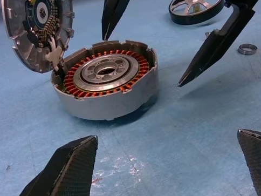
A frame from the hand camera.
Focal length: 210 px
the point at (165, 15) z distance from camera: 13.6 in
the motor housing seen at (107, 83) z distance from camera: 6.9 in
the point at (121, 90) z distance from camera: 6.5 in
